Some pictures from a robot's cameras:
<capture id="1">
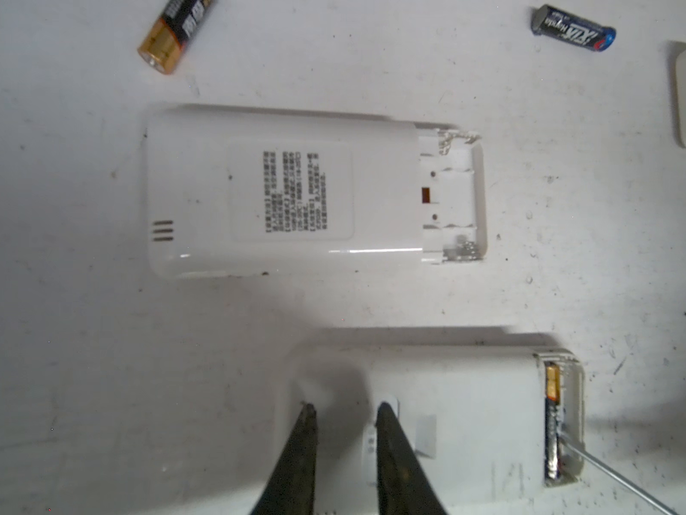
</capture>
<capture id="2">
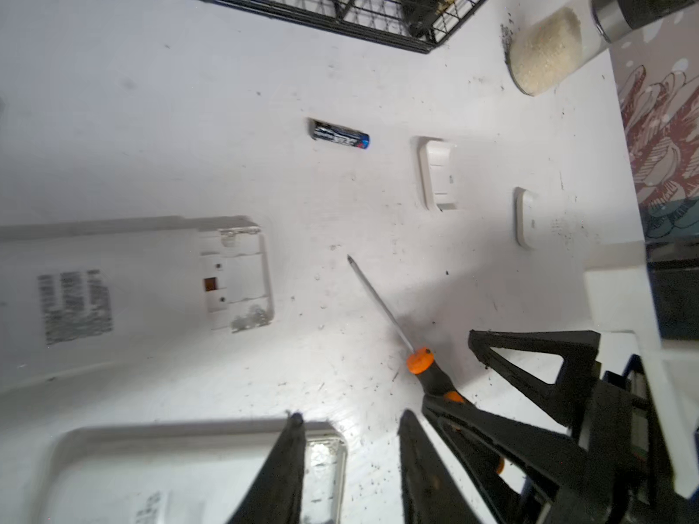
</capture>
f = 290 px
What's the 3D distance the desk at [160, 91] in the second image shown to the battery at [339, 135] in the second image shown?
10.2 centimetres
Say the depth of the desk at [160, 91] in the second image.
15.5 centimetres
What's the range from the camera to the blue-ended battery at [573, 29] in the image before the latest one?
13.6 centimetres
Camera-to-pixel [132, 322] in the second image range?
12.7 centimetres
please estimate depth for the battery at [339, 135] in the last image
19.6 centimetres
